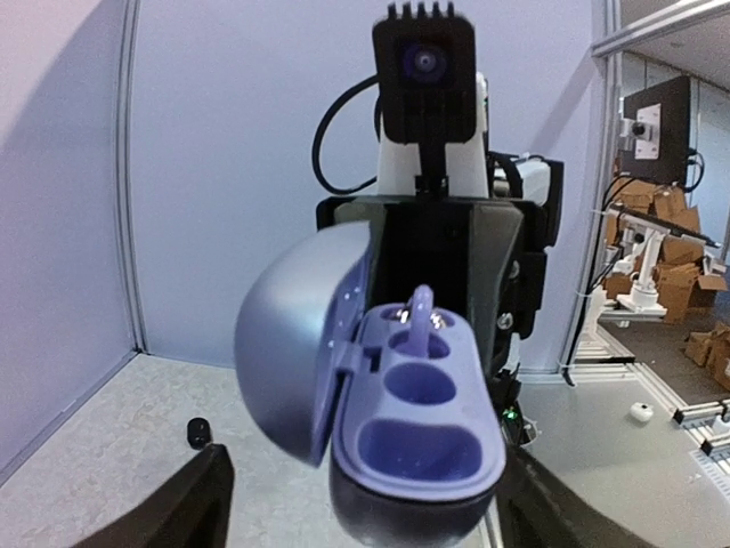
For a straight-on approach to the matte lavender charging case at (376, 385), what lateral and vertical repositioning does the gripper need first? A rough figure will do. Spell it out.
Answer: Right zero centimetres, up four centimetres.
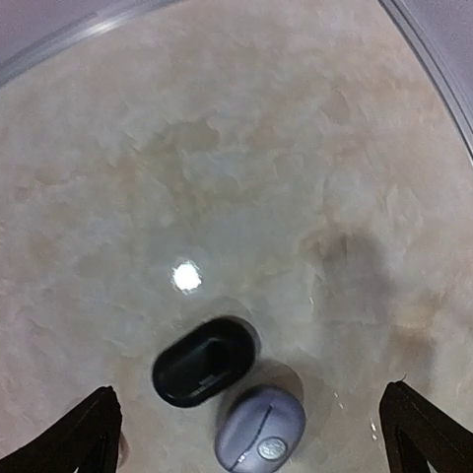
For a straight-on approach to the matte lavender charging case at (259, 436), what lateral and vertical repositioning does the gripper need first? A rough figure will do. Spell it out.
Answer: Right one centimetre, down nine centimetres.
